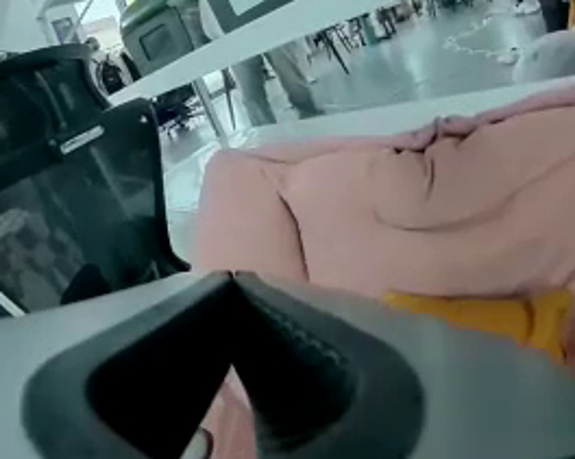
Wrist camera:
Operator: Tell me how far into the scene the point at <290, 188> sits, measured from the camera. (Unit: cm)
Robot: 43.6 centimetres
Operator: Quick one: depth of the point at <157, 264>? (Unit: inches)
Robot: 29.9 inches
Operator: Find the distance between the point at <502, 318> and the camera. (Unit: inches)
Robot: 12.0 inches
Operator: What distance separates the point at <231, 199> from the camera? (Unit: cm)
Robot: 45.3 centimetres
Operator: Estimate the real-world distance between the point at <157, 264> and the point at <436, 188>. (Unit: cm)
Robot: 63.5 centimetres
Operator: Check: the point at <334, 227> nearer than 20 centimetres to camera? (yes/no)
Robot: No
